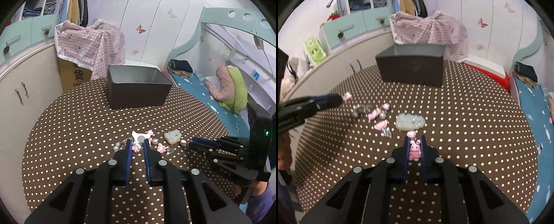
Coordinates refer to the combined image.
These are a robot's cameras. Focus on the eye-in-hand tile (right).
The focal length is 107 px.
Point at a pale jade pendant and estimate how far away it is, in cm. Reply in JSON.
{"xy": [410, 121], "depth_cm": 15.3}
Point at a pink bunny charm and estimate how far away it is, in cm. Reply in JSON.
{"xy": [414, 150], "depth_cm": 11.6}
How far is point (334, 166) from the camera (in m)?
0.121
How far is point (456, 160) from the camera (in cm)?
11.8
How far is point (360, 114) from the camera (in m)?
0.186
